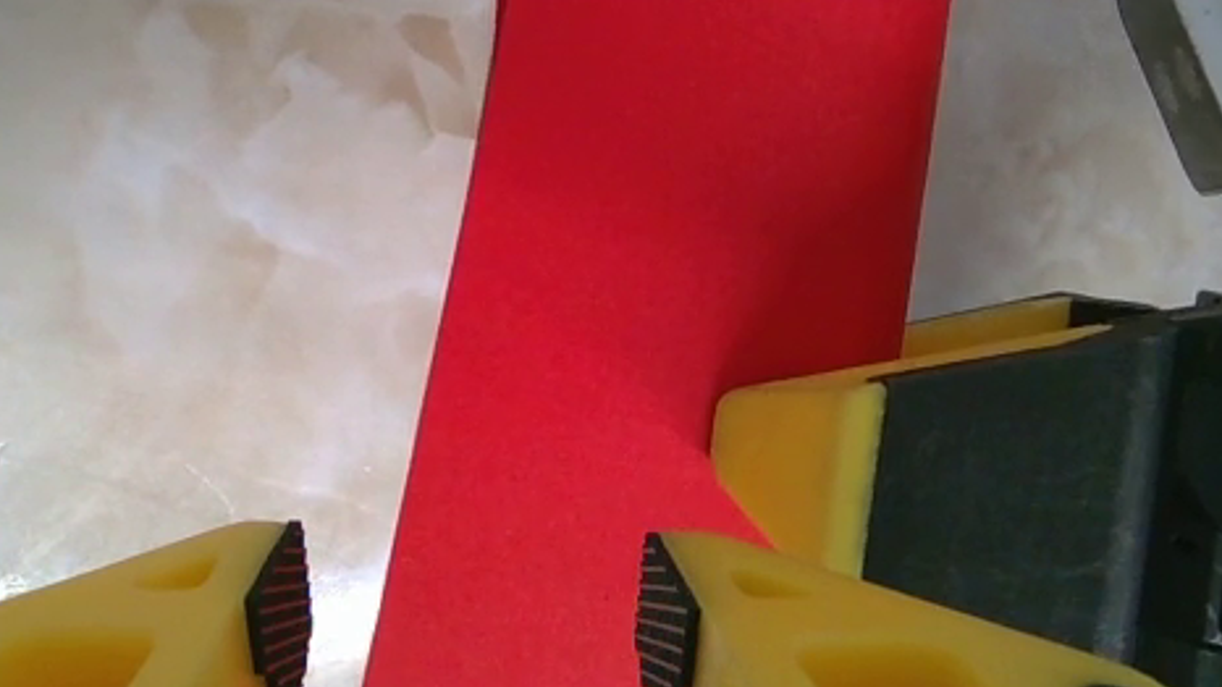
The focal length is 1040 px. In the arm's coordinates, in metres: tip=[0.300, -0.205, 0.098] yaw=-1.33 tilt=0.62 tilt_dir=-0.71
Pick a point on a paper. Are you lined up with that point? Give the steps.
Paper: at (696, 166)
Spot straight below the gripper: (209, 358)
Error right in the image: about 0.086 m
Error up in the image: about 0.029 m
Image right, in the arm's axes = (cos(yaw), sin(yaw)) = (cos(-1.33), sin(-1.33)) = (0.238, -0.971)
Image up, in the arm's axes = (-sin(yaw), cos(yaw)) = (0.971, 0.238)
Move = error right * image right + error up * image up = 0.086 * (0.238, -0.971) + 0.029 * (0.971, 0.238) = (0.049, -0.077) m
Goal = tip + move = (0.300, -0.205) + (0.049, -0.077) = (0.349, -0.282) m
Length of the move = sqrt(0.049^2 + (-0.077)^2) = 0.091 m
Lined up (within 0.02 m)? 0.091 >= 0.02, so no
